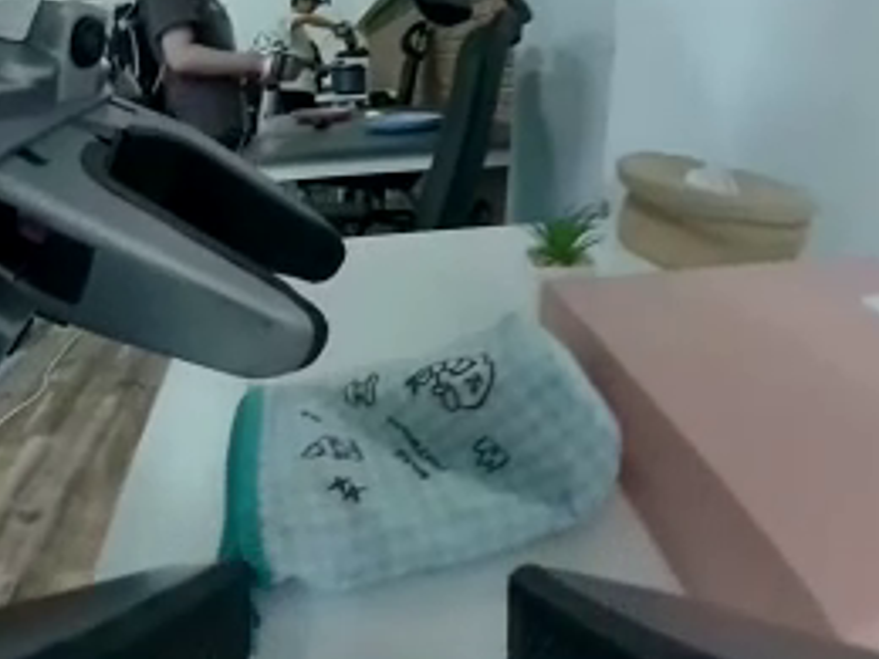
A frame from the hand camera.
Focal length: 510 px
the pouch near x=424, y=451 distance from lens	24.2 cm
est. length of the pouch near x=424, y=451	16.6 cm
